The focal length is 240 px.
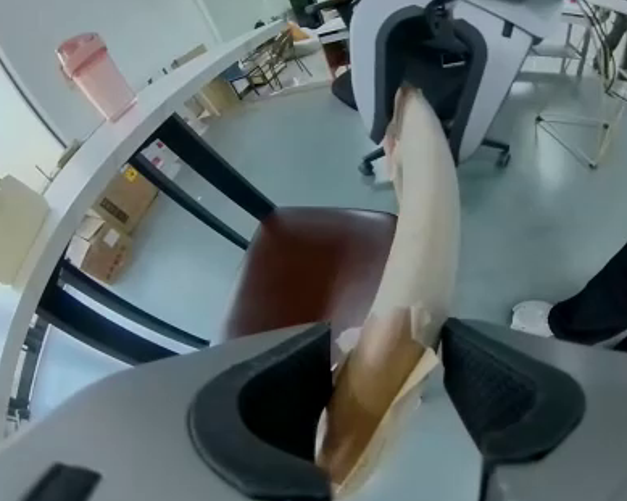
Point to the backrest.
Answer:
(318, 274)

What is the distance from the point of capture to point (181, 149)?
1.393 ft

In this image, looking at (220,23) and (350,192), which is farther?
(220,23)

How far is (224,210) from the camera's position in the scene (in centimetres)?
150.4

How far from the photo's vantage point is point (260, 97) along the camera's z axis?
239.3 cm

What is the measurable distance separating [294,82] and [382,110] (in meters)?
3.397

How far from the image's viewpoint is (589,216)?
1.721 ft

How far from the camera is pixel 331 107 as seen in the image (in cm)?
163.9

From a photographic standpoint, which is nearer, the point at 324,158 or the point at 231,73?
the point at 324,158

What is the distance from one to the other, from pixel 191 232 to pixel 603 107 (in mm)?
2649

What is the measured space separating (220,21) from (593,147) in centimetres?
449.4

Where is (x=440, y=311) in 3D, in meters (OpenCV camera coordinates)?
(0.047, 0.025, 0.084)

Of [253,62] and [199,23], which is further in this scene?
[253,62]

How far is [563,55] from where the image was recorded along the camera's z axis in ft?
2.328

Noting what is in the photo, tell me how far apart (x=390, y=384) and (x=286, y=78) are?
386.2cm

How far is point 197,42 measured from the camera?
98.23 inches

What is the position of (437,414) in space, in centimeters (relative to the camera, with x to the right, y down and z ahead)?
(32.0, 49.4, 58.8)

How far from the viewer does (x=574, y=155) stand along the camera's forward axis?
613mm
